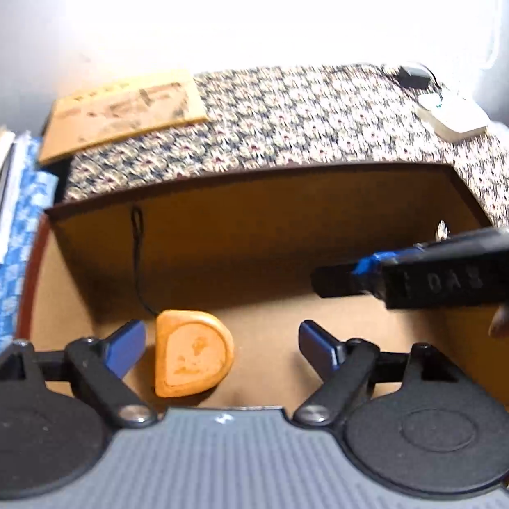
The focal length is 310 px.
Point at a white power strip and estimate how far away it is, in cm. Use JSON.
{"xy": [456, 117], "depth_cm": 36.5}
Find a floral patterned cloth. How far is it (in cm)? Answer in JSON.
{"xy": [320, 121], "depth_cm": 39.5}
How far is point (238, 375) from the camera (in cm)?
22.0
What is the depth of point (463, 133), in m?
0.356
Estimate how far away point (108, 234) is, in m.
0.206
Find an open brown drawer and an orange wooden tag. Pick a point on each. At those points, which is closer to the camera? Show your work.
Open brown drawer: at (257, 240), depth ≈ 24.2 cm
Orange wooden tag: at (192, 352), depth ≈ 20.6 cm
Compare the depths: 20.6 < 24.2
Closer: orange wooden tag
